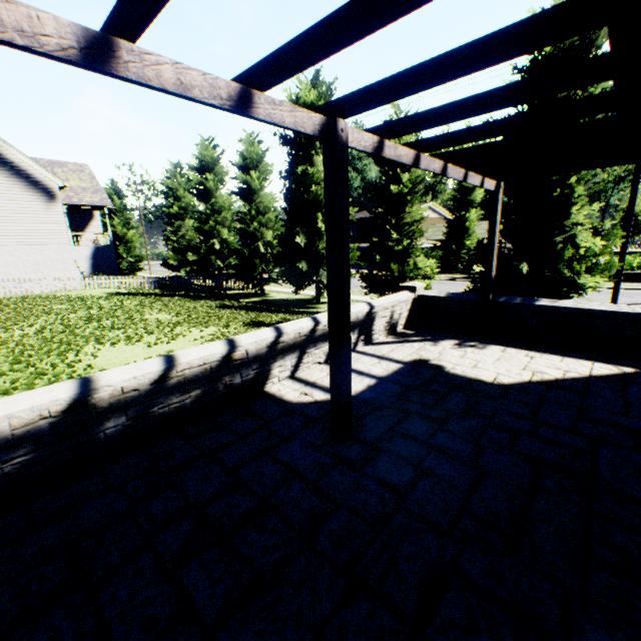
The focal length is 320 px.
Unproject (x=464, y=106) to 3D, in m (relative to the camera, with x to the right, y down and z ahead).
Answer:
(1.22, -1.82, 2.73)

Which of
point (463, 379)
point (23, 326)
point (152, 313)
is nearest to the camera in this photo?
point (463, 379)

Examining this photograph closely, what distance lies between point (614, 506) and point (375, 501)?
5.97 feet

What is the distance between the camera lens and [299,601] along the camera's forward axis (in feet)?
6.18

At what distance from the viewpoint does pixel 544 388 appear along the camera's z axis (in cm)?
440

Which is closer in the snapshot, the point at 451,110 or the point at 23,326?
the point at 451,110

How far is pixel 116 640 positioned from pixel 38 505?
1583 millimetres

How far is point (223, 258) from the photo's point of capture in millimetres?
25719

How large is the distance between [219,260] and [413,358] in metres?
22.3

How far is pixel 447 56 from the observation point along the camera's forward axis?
6.69 feet

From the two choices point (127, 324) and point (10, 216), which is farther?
point (10, 216)

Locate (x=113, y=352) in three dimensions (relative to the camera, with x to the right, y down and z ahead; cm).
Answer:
(-472, 72, 732)

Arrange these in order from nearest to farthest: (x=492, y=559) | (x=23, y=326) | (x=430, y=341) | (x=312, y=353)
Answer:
(x=492, y=559) < (x=312, y=353) < (x=430, y=341) < (x=23, y=326)

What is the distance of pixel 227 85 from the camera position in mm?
1975

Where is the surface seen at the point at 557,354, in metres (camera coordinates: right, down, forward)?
(4.16, 0.59, 5.63)

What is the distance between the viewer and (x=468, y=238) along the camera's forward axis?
1287 inches

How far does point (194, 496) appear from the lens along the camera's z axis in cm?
271

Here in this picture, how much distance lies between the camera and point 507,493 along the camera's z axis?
8.61 ft

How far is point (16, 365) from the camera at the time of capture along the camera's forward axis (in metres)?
6.39

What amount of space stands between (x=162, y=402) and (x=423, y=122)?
393cm

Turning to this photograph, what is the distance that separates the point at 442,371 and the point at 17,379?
716cm

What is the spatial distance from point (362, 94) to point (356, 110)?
0.11 metres
